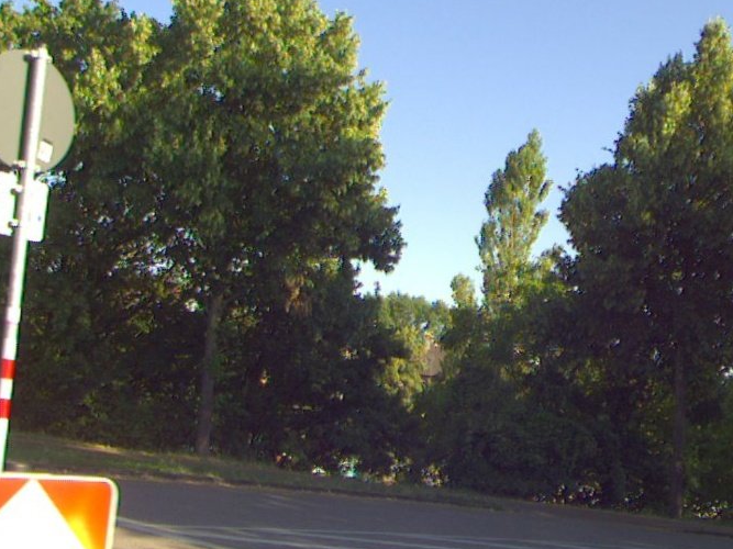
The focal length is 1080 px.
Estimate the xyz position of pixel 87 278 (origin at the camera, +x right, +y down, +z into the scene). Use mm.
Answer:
(-7424, 164, 29724)

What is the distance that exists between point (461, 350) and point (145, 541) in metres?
23.1

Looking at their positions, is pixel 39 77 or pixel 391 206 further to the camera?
pixel 391 206

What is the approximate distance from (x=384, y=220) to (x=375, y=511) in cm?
979

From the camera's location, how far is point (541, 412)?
27027 millimetres

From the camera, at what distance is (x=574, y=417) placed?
2971 cm

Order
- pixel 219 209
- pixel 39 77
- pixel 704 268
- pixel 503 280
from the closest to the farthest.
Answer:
pixel 39 77, pixel 219 209, pixel 704 268, pixel 503 280

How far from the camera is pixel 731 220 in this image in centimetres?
2484

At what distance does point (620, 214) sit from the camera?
28.4 meters

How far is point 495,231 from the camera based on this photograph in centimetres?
4021

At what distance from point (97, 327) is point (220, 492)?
12487 mm

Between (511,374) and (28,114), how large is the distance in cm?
2920

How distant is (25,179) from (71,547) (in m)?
5.26

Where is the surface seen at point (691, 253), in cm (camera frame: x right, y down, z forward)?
(835, -51, 2760)

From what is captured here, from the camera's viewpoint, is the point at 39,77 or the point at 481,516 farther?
the point at 481,516

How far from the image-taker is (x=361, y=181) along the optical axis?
22703mm

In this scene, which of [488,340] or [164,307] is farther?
[488,340]

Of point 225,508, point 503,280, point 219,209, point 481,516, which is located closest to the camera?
point 225,508

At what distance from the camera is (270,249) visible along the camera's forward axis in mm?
23866

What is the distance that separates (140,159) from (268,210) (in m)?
2.76

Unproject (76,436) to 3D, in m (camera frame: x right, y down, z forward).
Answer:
(-6.61, 3.60, 24.92)

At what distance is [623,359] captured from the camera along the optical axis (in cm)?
2738

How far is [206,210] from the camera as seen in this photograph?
22.4 meters
